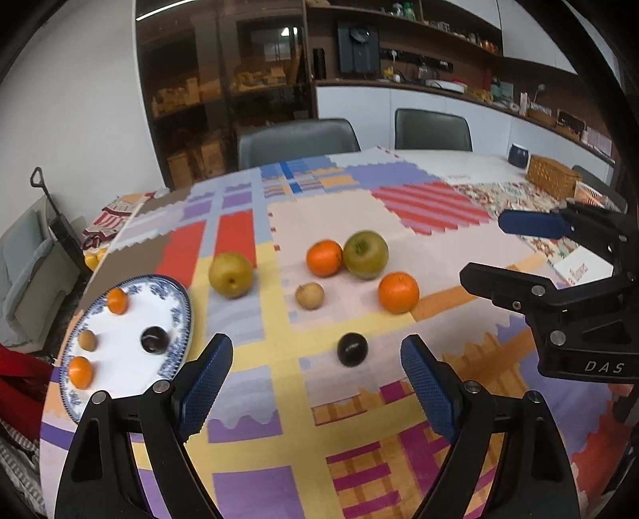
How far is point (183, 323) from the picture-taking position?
8.58 inches

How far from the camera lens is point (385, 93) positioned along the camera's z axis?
97.6 centimetres

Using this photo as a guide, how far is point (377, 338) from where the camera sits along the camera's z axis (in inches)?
8.29

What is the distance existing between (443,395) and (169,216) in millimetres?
543

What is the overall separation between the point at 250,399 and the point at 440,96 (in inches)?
62.65

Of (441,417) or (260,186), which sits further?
(260,186)

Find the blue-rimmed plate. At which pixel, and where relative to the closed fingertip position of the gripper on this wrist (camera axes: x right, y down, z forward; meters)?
(176, 319), offset (-0.147, 0.016, 0.094)

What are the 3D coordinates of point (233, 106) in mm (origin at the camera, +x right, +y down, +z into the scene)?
(-406, -804, 946)

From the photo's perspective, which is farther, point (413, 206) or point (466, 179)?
point (466, 179)

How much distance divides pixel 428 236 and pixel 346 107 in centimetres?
100.5

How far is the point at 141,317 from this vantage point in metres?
0.236

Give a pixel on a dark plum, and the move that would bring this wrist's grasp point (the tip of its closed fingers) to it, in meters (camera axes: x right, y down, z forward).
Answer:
[352,349], offset (0.028, 0.026, 0.051)

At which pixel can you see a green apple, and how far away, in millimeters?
(366, 254), 240 millimeters

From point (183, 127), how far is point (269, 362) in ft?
4.482

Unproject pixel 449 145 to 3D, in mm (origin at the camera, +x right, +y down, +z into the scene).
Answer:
(552, -523, 812)

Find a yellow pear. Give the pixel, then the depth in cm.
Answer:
[231,274], 23.5 cm

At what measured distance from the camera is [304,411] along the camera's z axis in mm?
165

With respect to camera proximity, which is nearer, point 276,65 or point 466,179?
point 466,179

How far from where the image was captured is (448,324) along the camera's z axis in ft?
0.694

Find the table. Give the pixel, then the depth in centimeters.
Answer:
[248,447], 14.3 centimeters

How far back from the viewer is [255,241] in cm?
34.0

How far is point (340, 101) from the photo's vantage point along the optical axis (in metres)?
0.969

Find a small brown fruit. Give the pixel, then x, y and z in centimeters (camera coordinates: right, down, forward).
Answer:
(310, 295), at (-0.6, 2.2, 22.9)
